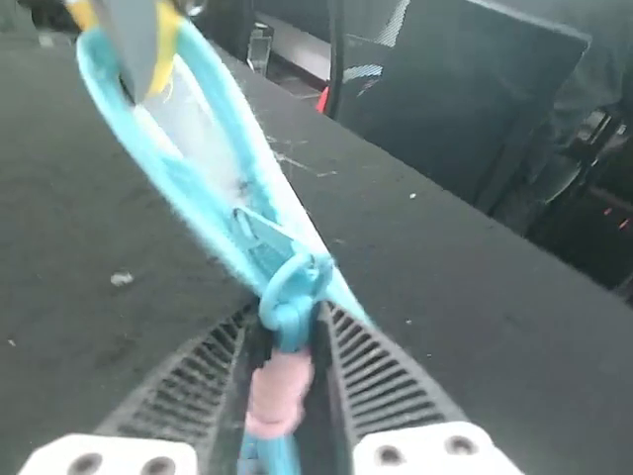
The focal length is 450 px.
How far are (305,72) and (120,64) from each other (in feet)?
8.26

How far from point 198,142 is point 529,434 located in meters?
0.26

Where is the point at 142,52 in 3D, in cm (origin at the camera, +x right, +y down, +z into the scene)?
(-5.5, -5.9, 14.9)

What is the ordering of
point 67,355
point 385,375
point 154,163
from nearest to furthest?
point 385,375
point 154,163
point 67,355

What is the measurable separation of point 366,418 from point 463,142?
2.022 ft

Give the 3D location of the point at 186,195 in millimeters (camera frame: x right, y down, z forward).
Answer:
(-41, -12, 148)

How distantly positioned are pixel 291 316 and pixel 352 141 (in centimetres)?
40.3

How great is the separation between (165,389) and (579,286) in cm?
40.5

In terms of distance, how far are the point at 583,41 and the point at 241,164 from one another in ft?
1.74

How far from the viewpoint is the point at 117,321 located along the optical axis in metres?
0.26

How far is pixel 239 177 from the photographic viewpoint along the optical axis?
15.8cm

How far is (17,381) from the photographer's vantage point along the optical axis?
22.3 centimetres

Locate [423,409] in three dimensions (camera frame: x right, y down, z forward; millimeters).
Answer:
(22, 34, 87)

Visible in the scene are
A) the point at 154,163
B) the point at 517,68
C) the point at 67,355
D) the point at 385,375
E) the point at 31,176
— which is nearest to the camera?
the point at 385,375

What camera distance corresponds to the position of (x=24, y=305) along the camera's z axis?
0.26 m

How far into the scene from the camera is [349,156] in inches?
18.79

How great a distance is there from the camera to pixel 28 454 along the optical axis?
0.655 feet

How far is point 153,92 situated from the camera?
161 mm

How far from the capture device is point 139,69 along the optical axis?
152 mm

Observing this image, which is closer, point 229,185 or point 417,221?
point 229,185

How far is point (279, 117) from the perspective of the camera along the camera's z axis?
508 mm

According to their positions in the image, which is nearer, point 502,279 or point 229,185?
point 229,185
